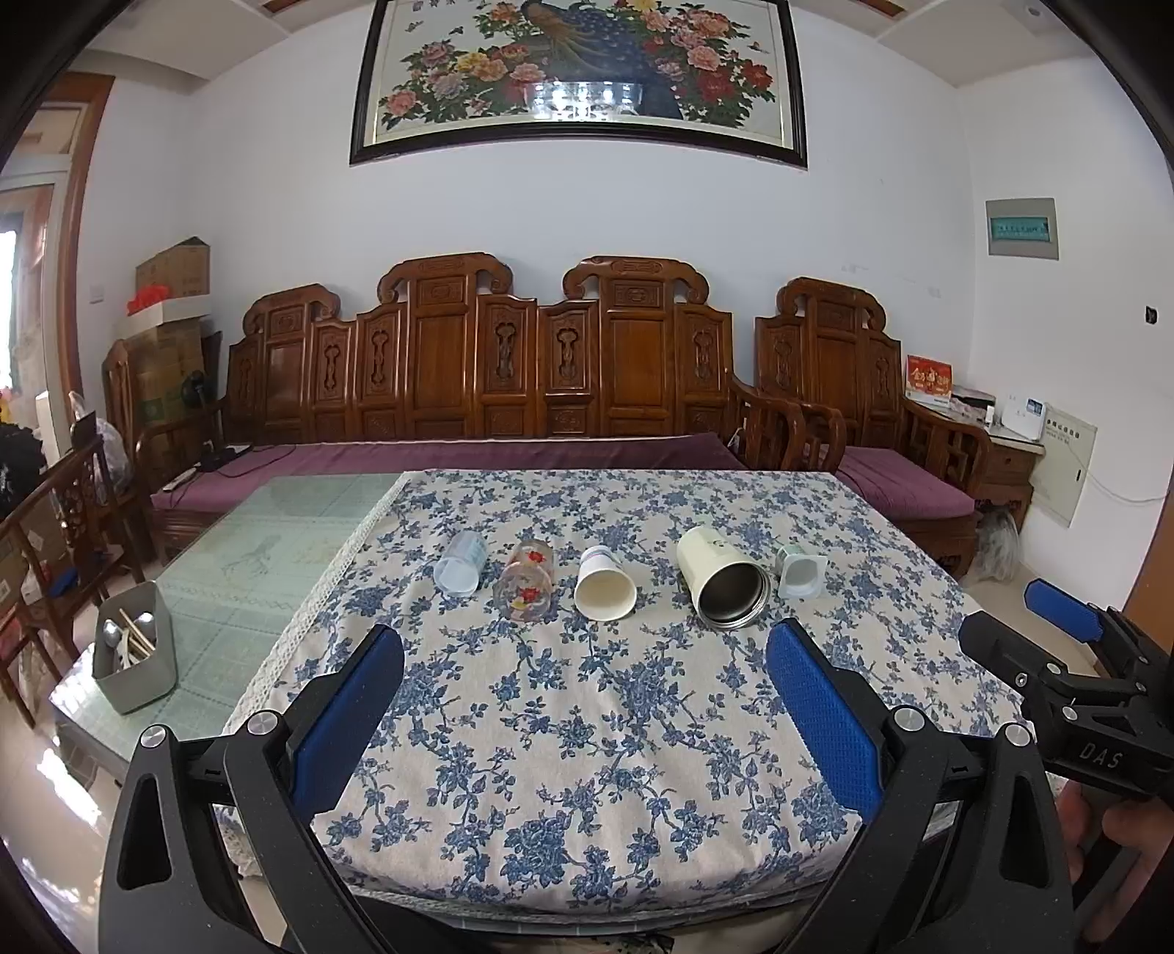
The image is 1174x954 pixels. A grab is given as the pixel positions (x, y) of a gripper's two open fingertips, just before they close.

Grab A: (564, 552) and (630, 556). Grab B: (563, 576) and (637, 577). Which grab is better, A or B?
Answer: B

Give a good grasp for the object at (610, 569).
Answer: [[562, 580], [638, 580]]

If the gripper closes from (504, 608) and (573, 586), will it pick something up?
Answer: No

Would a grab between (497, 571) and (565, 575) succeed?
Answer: Yes

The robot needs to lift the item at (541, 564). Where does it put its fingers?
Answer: [[499, 572], [564, 583]]

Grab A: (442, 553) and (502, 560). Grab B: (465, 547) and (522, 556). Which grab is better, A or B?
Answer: A

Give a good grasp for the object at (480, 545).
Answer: [[427, 570], [489, 579]]

